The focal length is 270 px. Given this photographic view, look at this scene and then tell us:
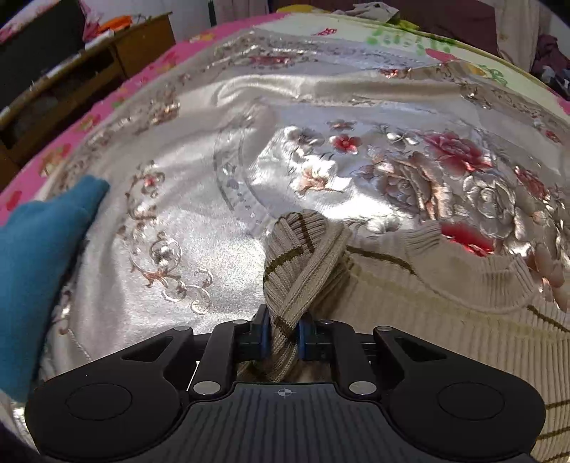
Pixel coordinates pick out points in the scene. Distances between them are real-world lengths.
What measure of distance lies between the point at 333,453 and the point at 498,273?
0.786ft

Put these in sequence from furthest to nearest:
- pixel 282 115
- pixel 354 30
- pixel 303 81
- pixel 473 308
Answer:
1. pixel 354 30
2. pixel 303 81
3. pixel 282 115
4. pixel 473 308

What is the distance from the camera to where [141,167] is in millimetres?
290

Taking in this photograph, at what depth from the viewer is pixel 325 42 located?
56.6 cm

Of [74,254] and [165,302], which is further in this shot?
[74,254]

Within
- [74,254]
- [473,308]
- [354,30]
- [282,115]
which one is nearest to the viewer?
[473,308]

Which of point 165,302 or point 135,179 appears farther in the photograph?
point 135,179

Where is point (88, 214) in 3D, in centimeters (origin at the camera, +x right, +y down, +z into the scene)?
(-24.6, -3.9, 26.4)

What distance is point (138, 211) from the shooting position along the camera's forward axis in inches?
10.13

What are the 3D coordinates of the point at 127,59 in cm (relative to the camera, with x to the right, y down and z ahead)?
(-72.8, -85.9, 82.9)

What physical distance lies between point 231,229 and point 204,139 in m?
0.152

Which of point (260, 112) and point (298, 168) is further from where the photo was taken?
point (260, 112)

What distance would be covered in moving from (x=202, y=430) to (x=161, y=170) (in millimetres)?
305

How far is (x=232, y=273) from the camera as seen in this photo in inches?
8.96

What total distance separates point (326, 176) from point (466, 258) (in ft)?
0.546

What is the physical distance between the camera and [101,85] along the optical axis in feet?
2.609

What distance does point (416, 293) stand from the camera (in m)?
0.193

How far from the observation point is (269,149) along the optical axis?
300mm

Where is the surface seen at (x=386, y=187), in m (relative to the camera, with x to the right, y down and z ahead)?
(0.106, -0.062, 0.263)

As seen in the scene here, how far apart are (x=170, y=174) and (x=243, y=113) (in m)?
0.138

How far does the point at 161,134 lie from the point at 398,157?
0.331 metres

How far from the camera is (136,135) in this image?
358mm

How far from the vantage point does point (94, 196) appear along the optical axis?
271 millimetres
